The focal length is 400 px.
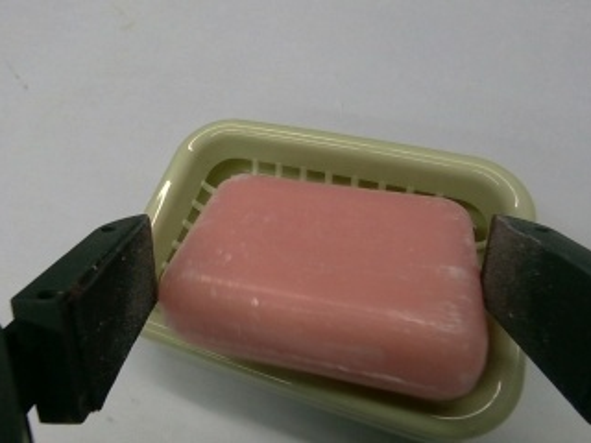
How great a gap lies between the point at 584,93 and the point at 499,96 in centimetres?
3.4

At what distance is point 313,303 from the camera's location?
78 mm

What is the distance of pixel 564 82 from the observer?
0.181 m

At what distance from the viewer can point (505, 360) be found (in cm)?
10.3

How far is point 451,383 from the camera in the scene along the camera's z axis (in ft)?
0.242

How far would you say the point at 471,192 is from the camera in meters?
0.133

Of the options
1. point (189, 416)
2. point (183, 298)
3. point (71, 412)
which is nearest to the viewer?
point (71, 412)

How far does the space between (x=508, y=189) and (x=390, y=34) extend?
123 mm

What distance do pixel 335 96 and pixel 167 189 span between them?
9.7 centimetres

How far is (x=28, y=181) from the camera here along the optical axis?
0.196 metres

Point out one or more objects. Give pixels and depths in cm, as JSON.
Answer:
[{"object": "pale green soap dish", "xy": [355, 144], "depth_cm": 14.1}]

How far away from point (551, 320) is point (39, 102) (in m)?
0.258

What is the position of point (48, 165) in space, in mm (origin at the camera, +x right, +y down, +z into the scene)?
(-126, -29, 200)

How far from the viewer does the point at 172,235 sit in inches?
5.64

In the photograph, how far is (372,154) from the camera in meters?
0.139

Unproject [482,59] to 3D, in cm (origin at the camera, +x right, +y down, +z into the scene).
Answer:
(8.9, -7.7, 19.3)

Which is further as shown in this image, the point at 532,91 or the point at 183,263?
the point at 532,91

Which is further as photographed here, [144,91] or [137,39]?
[137,39]
